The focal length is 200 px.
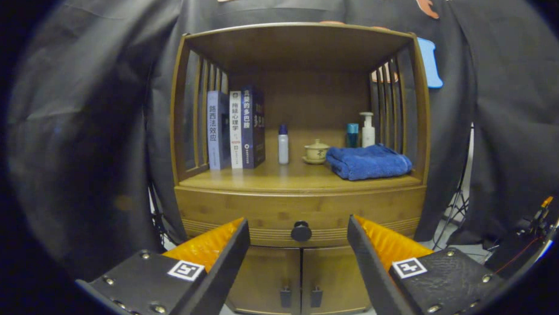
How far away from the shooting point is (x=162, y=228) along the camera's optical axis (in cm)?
74.8

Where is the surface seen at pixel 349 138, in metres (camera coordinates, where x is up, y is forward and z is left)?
(0.072, 0.618, -0.230)

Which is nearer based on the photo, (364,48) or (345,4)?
(364,48)

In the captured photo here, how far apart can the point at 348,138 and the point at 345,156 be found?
0.22m

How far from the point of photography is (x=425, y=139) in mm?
334

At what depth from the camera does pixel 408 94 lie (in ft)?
2.18

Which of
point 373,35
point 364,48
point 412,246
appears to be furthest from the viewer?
point 364,48

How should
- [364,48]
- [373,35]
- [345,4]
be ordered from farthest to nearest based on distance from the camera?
1. [345,4]
2. [364,48]
3. [373,35]

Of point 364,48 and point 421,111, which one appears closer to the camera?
point 421,111

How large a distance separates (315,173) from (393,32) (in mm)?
445

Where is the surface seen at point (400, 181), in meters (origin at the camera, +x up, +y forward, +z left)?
(-0.063, 0.369, -0.260)

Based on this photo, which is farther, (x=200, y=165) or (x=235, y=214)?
(x=200, y=165)

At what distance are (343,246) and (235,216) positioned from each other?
0.24 m

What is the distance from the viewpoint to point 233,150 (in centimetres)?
56.1

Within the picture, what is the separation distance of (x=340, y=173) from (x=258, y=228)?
8.83 inches

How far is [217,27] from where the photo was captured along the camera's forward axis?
2.070 feet

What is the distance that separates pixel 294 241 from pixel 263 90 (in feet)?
1.89

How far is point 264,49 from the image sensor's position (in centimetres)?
46.1

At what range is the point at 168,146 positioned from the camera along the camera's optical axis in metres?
0.67

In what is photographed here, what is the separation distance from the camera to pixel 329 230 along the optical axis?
0.36 m

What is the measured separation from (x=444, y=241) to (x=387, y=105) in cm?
125.5

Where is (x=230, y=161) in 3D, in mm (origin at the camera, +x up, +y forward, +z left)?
(-14, 599, 153)

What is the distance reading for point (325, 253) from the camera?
0.37 m
